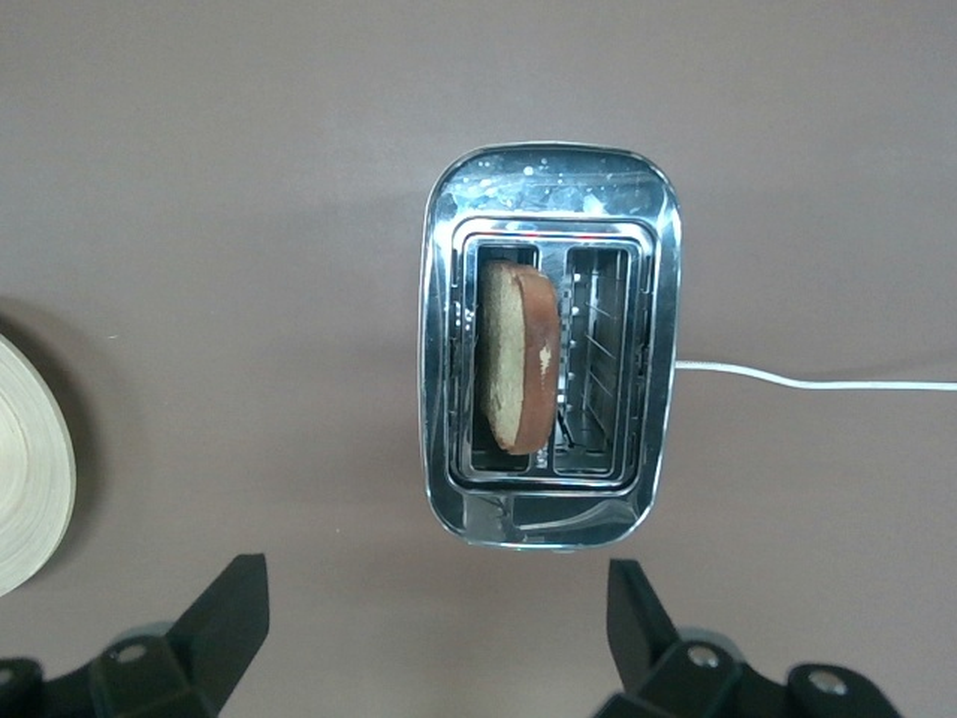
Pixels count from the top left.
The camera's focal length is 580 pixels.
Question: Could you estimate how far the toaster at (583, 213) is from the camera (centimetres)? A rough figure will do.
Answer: around 33 centimetres

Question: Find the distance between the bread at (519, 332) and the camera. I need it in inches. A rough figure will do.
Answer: around 12 inches

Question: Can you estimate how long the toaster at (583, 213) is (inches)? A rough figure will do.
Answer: around 10 inches

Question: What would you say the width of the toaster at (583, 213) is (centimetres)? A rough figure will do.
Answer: around 15 centimetres

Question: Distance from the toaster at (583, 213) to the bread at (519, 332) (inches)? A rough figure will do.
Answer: around 3 inches

